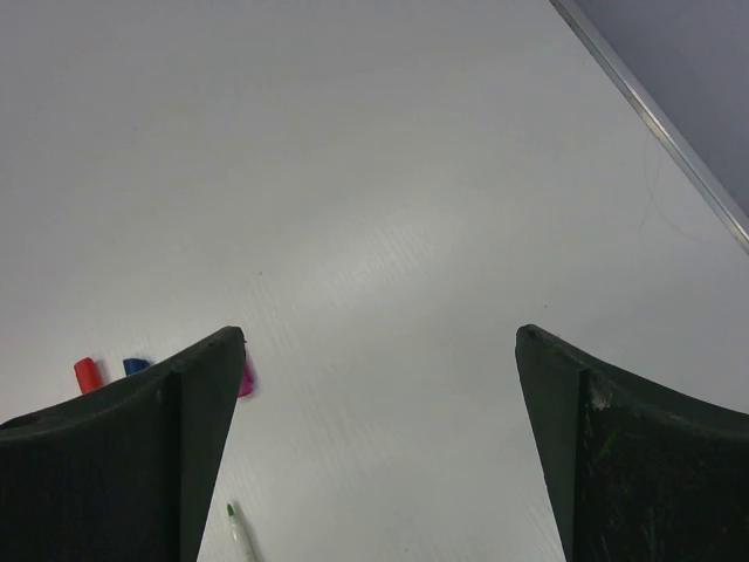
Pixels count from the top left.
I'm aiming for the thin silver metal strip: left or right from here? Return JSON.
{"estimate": "right"}
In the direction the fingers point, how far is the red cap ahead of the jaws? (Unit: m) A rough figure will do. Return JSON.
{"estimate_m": 0.06}
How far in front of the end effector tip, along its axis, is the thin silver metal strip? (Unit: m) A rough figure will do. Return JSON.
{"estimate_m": 0.20}
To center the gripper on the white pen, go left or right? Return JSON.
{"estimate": "left"}
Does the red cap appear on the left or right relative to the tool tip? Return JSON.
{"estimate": "left"}
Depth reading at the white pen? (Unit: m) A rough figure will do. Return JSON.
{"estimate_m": 0.27}
